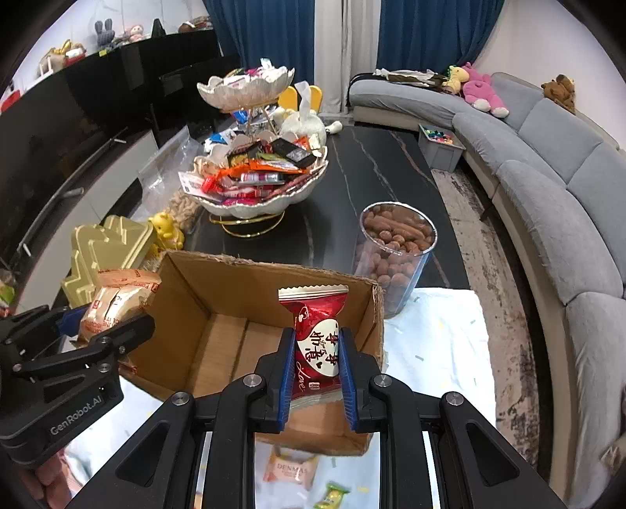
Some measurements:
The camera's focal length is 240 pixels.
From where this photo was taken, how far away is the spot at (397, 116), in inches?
53.7
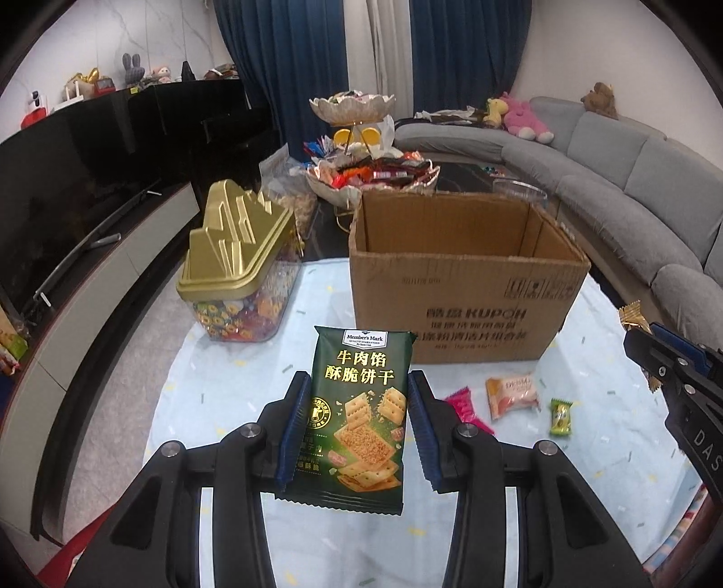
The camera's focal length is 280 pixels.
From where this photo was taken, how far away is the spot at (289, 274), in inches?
16.4
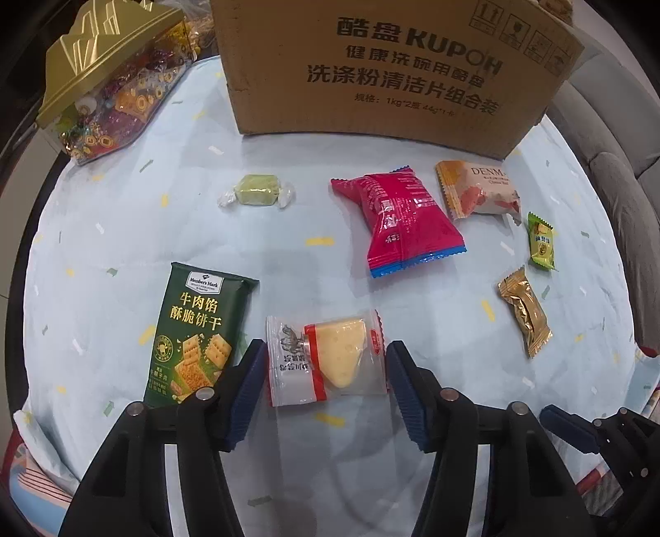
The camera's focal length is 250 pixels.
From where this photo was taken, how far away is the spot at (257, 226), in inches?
5.6
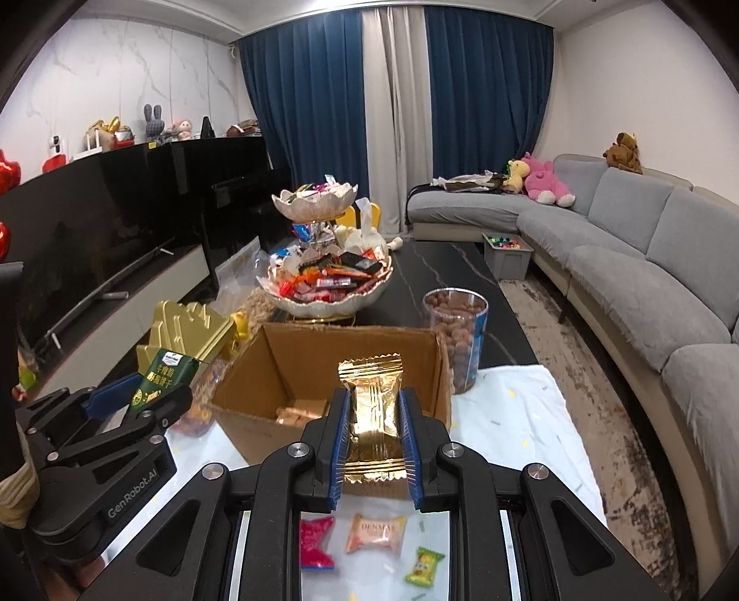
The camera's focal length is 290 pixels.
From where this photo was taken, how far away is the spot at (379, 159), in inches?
91.9
